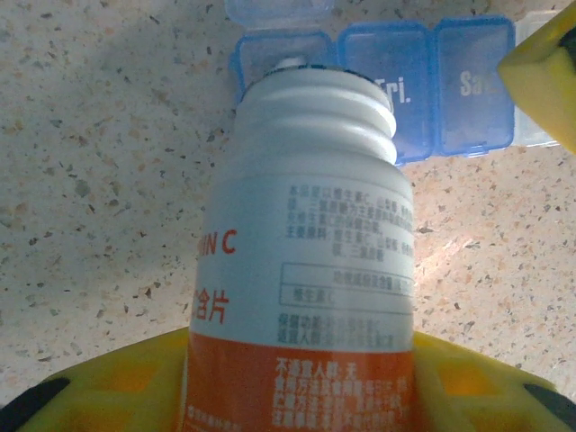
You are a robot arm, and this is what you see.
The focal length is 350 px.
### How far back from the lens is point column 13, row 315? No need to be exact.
Approximately 11 centimetres.

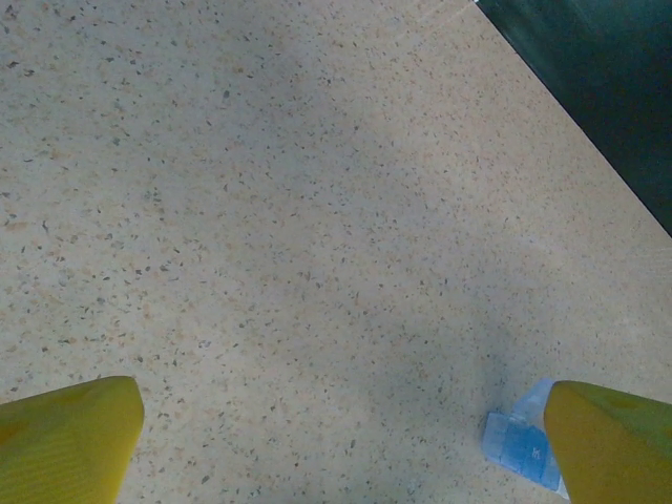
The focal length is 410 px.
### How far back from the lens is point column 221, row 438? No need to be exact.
Approximately 22 centimetres.

